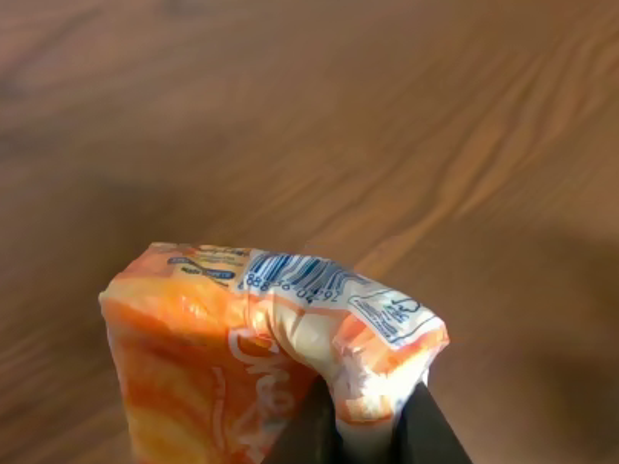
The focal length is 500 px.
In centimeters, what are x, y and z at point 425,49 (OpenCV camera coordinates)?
(9.5, -14.9, 39.7)

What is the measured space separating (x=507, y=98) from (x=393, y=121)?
10.5cm

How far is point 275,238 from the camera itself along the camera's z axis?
305mm

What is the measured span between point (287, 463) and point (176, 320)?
0.041m

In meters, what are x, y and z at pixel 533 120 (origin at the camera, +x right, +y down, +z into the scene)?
(0.178, -0.088, 0.377)

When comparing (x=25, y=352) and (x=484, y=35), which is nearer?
(x=25, y=352)

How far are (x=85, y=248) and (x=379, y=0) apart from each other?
11.99 inches

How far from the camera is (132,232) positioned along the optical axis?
0.976 feet

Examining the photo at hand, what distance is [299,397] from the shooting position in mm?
92

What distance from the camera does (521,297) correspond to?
304 mm

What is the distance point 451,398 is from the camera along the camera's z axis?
27.2 centimetres

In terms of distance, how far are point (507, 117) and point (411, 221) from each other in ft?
0.433

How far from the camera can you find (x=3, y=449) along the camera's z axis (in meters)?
0.242

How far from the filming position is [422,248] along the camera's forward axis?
1.026ft

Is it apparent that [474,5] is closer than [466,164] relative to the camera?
No

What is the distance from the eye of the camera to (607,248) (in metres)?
0.329

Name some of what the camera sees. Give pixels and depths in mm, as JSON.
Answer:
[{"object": "orange snack packet", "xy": [233, 368], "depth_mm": 95}, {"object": "white barcode label", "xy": [316, 279], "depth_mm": 96}]

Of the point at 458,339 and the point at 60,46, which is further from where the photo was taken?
the point at 60,46
